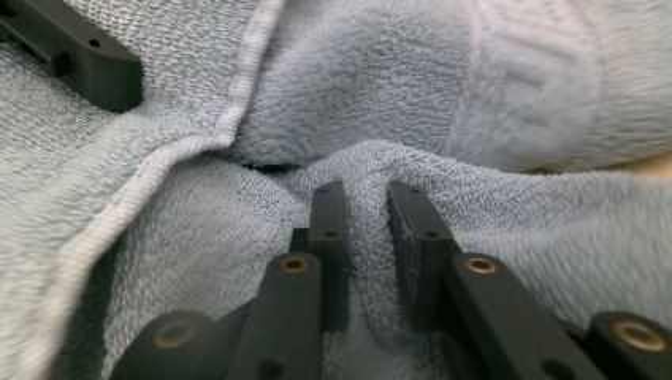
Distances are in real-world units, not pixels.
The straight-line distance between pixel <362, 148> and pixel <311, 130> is 0.8 inches.
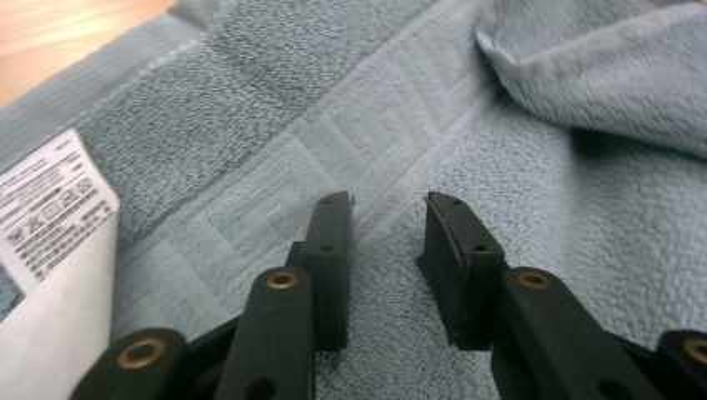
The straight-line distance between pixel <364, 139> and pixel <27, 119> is 3.7 inches.
